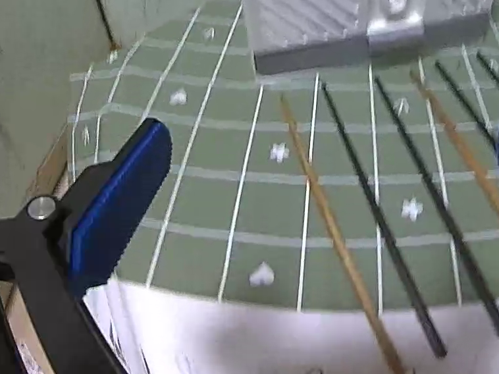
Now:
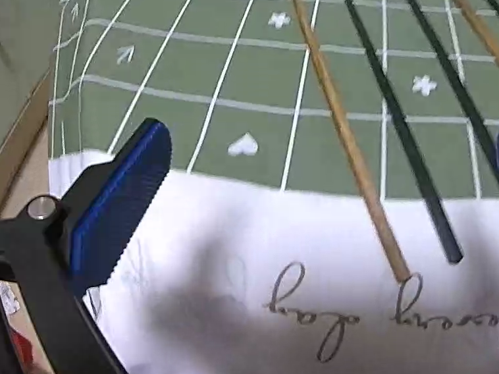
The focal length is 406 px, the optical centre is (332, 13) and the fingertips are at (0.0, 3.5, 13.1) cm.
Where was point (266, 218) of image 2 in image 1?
[287, 333]
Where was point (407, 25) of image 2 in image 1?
[395, 149]
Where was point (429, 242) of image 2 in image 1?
[419, 342]
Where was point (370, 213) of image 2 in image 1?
[371, 323]
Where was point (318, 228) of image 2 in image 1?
[330, 338]
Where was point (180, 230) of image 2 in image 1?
[219, 345]
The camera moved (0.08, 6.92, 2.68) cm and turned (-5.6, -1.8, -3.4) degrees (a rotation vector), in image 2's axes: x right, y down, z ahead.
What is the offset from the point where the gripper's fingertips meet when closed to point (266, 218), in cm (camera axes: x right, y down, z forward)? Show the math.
In image 1: (287, 333)
Lens distortion: too large to triangulate
Estimated depth: about 16.7 cm
Right of the camera: about -3.0 cm
Down from the camera: about 9.4 cm
From the fingertips = (right, down, depth) - fingertips = (-3.0, 9.4, 16.7) - (0.0, 3.5, 13.1) = (-3.0, 5.9, 3.6) cm
Would the fingertips close on that exact spot? no
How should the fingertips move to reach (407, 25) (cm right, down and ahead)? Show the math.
In image 1: (395, 149)
Lens distortion: too large to triangulate
Estimated depth: about 27.7 cm
Right of the camera = (x - centre x) * depth / focal length = (407 - 332) * 27.7 / 406 = 5.1 cm
Down from the camera = (y - centre y) * depth / focal length = (25 - 13) * 27.7 / 406 = 0.8 cm
From the fingertips = (right, down, depth) - fingertips = (5.1, 0.8, 27.7) - (0.0, 3.5, 13.1) = (5.1, -2.7, 14.6) cm
Would the fingertips close on that exact spot? no
